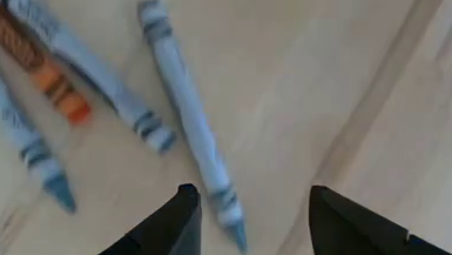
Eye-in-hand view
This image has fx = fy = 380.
### how far r the fingers from the pale grey crayon at (28, 11)
Roughly is fine.
94 mm

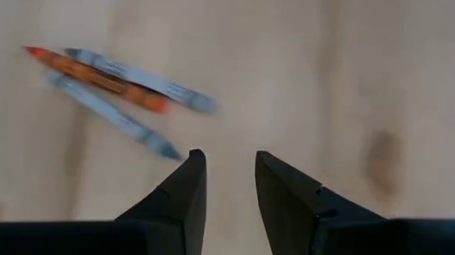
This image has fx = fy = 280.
### how far r the fingers from the orange crayon at (135, 94)
Roughly is fine.
73 mm

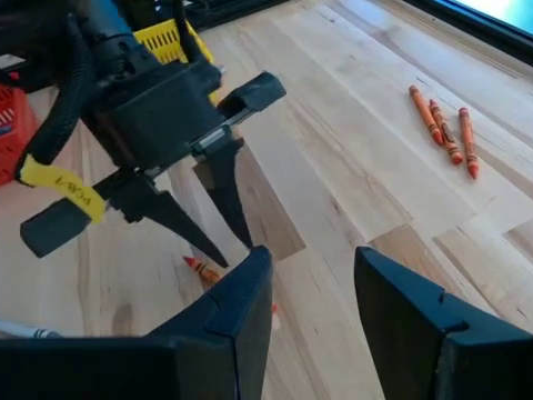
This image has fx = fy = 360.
### how far r the fingers from the orange crayon at (416, 98)
Roughly is fine.
326 mm

